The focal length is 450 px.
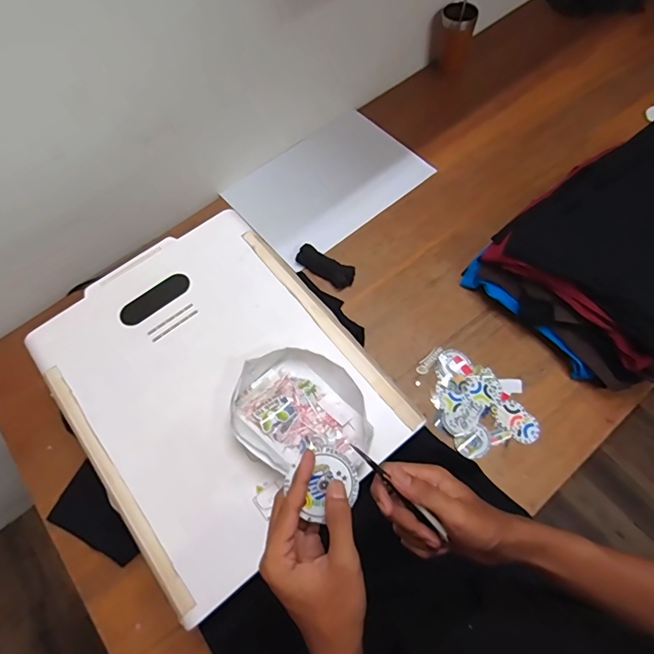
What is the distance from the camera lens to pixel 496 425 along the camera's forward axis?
2.572 feet

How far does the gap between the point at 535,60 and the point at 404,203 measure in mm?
528

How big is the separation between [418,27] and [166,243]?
2.718 ft

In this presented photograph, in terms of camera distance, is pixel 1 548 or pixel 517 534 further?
pixel 1 548

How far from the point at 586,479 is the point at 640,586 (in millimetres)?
1273

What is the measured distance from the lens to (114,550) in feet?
2.37

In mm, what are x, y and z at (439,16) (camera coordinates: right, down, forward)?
(268, -738, 1068)

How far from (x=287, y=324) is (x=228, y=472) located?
234 mm

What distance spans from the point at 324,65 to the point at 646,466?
1590mm

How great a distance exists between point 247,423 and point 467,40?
1062 millimetres

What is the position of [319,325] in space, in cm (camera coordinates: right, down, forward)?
(-1.2, -0.2, 70.1)

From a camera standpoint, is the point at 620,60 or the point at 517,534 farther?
the point at 620,60

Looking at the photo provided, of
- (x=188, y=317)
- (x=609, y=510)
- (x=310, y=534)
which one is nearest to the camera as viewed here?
(x=310, y=534)

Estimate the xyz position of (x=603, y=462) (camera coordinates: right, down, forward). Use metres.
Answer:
(0.924, 0.452, 1.497)

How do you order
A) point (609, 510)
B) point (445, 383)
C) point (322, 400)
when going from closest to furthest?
point (322, 400)
point (445, 383)
point (609, 510)

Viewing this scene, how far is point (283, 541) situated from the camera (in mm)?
359

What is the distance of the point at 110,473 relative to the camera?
61.6 centimetres

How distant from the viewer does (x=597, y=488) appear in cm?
146.5

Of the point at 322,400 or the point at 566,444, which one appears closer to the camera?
the point at 322,400

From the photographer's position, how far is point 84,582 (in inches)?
27.65

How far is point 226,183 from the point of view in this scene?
108.6cm

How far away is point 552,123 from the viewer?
1064mm

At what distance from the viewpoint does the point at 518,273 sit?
2.597ft
